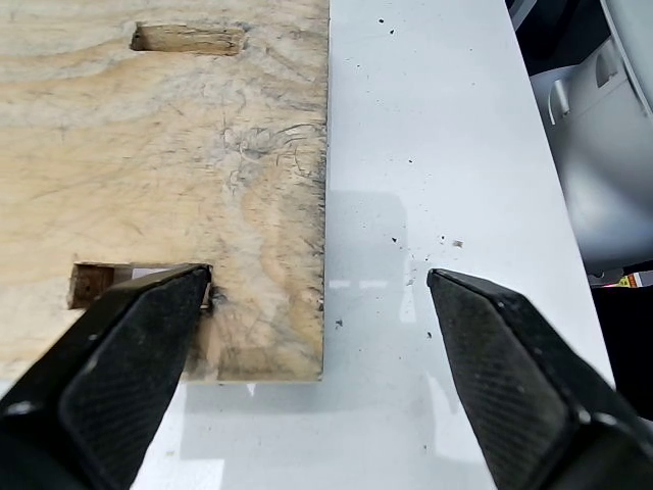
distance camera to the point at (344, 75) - 14.9 cm
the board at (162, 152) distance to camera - 10.2 cm
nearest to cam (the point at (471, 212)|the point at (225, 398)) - the point at (225, 398)
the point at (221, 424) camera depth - 10.2 cm
